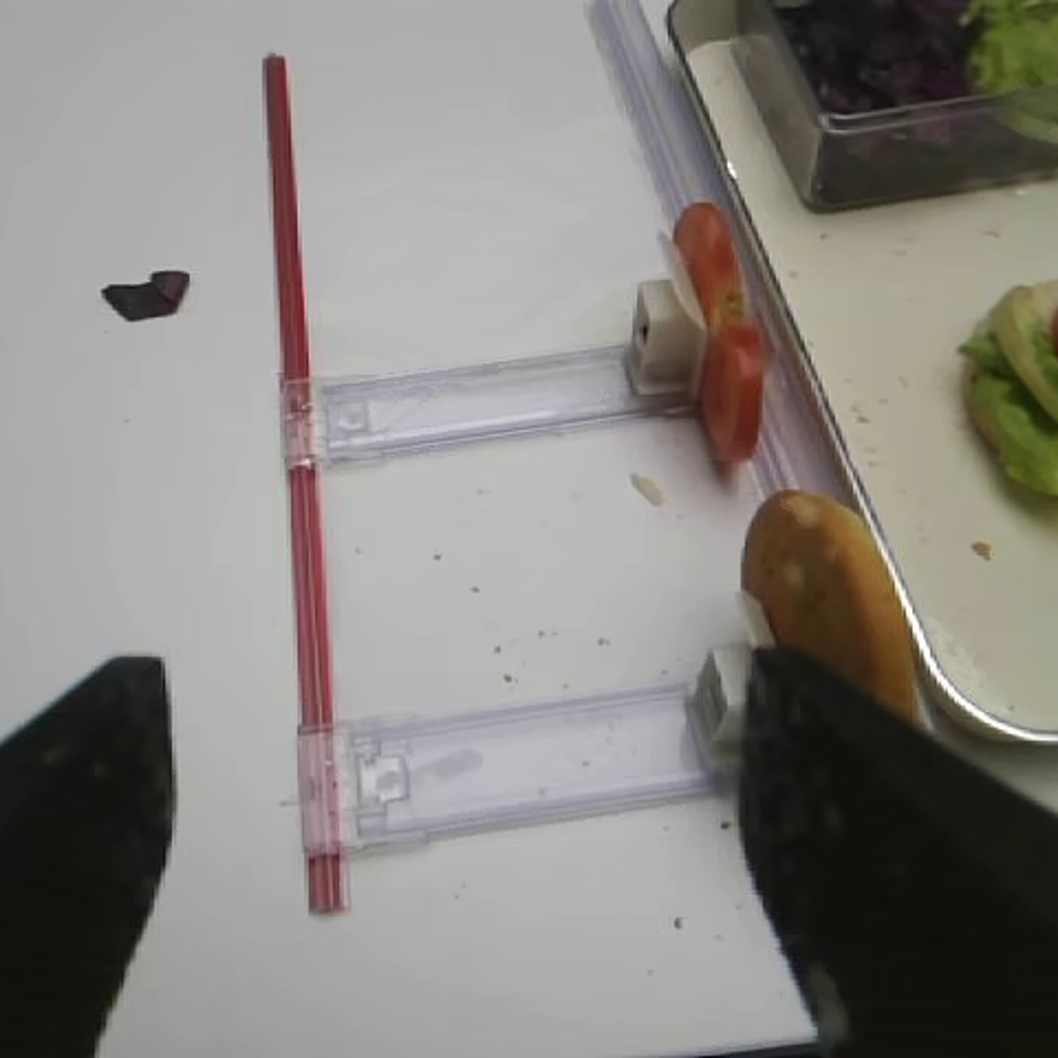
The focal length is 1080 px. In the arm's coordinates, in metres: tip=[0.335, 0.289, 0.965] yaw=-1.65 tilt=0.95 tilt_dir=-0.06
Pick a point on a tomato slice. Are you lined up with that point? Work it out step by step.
Tomato slice: pixel (735, 369)
Where the gripper would land if it went straight down: (474, 1002)
Error right in the image ≈ 0.088 m
Error up in the image ≈ 0.175 m
Image right, in the arm's axes = (cos(yaw), sin(yaw)) = (cos(-1.65), sin(-1.65)) = (-0.079, -0.997)
Image up, in the arm's axes = (-sin(yaw), cos(yaw)) = (0.997, -0.079)
Move = error right × image right + error up × image up = 0.088 × (-0.079, -0.997) + 0.175 × (0.997, -0.079) = (0.168, -0.102) m
Target = tip + move = (0.335, 0.289) + (0.168, -0.102) = (0.503, 0.187) m
Distance to move = √(0.168² + (-0.102)²) = 0.197 m
Lined up (within 0.02 m)? 0.197 ≥ 0.02, so no
